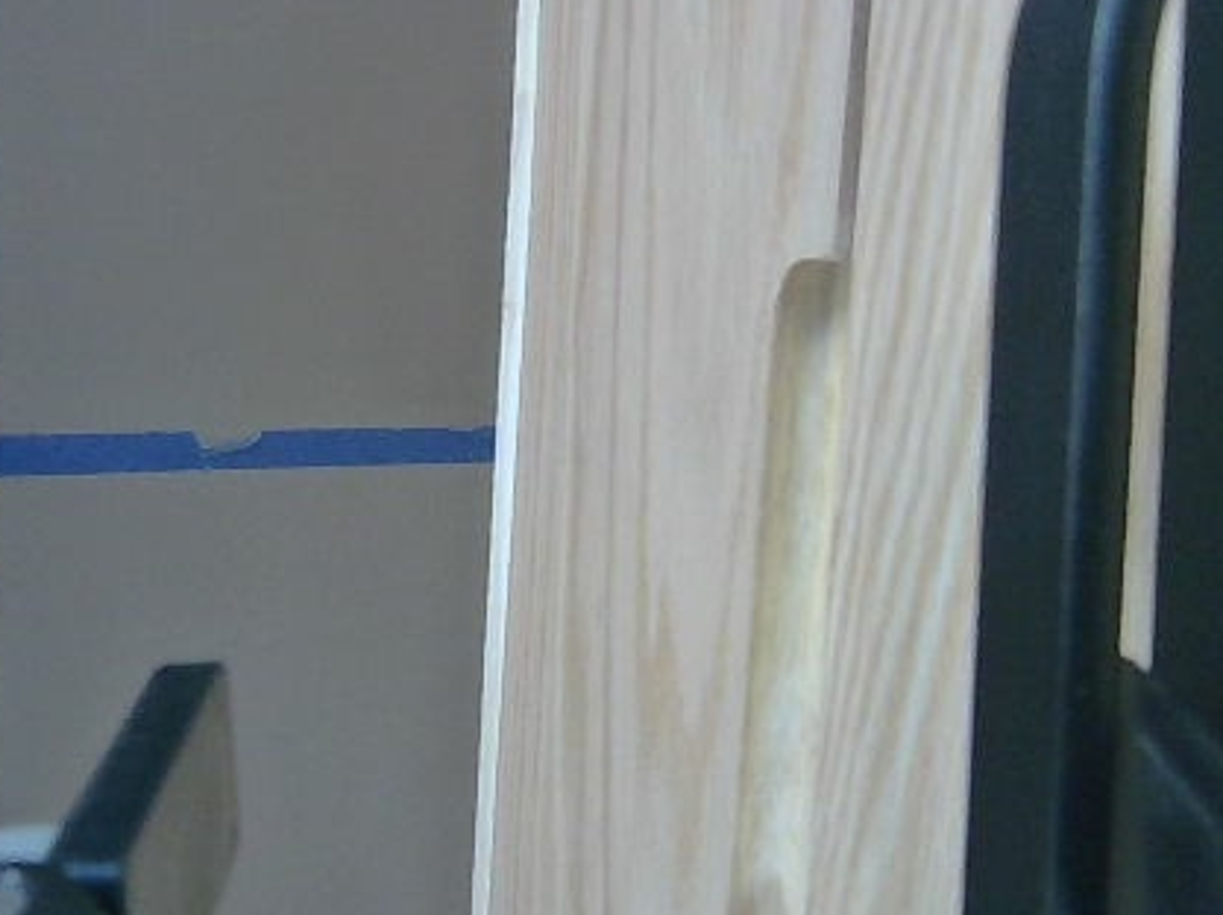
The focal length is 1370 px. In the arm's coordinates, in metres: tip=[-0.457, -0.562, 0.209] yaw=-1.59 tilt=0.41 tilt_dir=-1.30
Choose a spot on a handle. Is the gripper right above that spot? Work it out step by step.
Handle: pixel (1048, 555)
Spot straight below the gripper: (298, 454)
Offset right in the picture ~ 0.023 m
Offset up in the picture ~ 0.023 m (measured in the arm's xy plane; from this camera angle, the point appears below the landing spot)
Picture right, in the arm's axes = (cos(yaw), sin(yaw)) = (cos(-1.59), sin(-1.59)) = (-0.019, -1.000)
Picture up, in the arm's axes = (-sin(yaw), cos(yaw)) = (1.000, -0.019)
Move = offset right * picture right + offset up * picture up = 0.023 * (-0.019, -1.000) + 0.023 * (1.000, -0.019) = (0.023, -0.023) m
New position = tip + move = (-0.457, -0.562) + (0.023, -0.023) = (-0.434, -0.585) m
Distance to move = sqrt(0.023**2 + (-0.023)**2) = 0.033 m
Lined up (within 0.02 m)? 0.033 >= 0.02, so no
